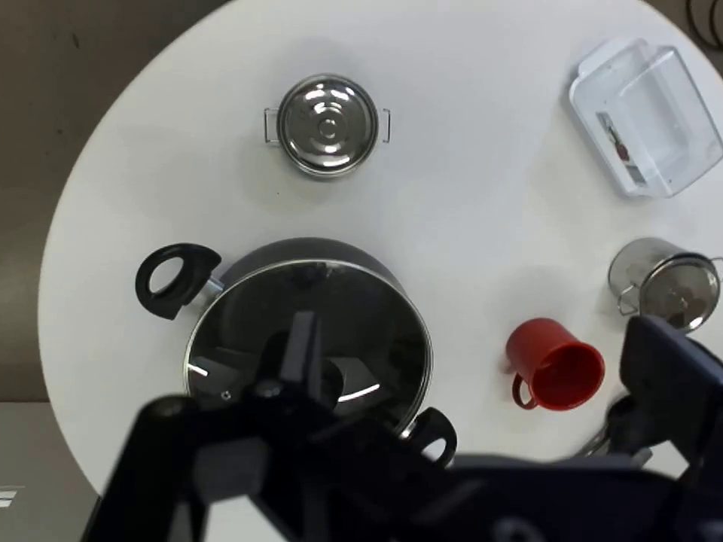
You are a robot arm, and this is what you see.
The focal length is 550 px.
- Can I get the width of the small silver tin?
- about 3.9in
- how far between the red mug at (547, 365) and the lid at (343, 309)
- about 10.2in
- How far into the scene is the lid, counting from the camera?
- about 24.0in
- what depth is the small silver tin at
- about 21.7in
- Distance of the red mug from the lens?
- about 26.2in
